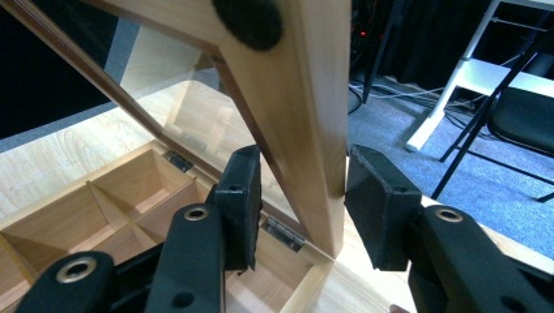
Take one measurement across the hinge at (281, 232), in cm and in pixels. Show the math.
True span ≈ 3.6 cm
Opposite edges: (266, 222), (301, 247)
Span in pixels = √((301 - 266)² + (247 - 222)²) = 43 px
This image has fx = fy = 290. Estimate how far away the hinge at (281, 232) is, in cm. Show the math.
Depth = focal length · true span / span in pixels = 290 · 3.6 / 43 = 24.3 cm
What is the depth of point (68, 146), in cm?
40.1
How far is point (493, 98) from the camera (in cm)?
91.5
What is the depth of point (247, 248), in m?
0.075
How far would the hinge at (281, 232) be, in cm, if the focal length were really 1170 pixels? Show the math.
Depth = focal length · true span / span in pixels = 1170 · 3.6 / 43 = 98.0 cm
